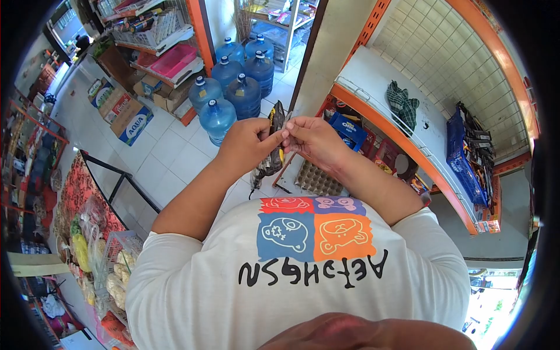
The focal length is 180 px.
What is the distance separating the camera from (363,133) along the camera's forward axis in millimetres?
710

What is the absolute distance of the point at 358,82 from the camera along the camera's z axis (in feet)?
1.307

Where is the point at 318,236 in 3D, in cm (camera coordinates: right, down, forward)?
(5.9, 7.4, 21.7)

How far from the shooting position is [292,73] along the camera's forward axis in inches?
72.07

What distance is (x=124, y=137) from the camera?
1.345 m

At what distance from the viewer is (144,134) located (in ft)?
4.970

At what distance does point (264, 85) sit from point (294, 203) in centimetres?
155.1

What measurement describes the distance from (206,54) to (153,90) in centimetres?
61.4

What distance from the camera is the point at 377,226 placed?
211 millimetres

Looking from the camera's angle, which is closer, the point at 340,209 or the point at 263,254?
the point at 263,254

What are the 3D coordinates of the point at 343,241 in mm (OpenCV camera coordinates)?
(88, 77, 202)

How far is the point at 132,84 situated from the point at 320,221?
2.307 m

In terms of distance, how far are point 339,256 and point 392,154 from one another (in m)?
1.005

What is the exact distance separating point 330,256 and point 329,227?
0.147 feet

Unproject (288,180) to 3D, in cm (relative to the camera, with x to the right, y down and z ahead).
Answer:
(12.0, 1.0, 133.1)

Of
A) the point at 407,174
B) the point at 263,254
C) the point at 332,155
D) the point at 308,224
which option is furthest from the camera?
the point at 407,174

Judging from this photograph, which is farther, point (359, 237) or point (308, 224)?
point (308, 224)

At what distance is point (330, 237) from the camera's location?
0.212 metres

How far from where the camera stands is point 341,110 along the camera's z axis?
2.516 feet

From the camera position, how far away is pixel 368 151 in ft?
2.691

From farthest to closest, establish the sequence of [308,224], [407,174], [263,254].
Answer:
[407,174]
[308,224]
[263,254]

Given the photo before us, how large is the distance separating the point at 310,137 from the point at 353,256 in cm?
18.2
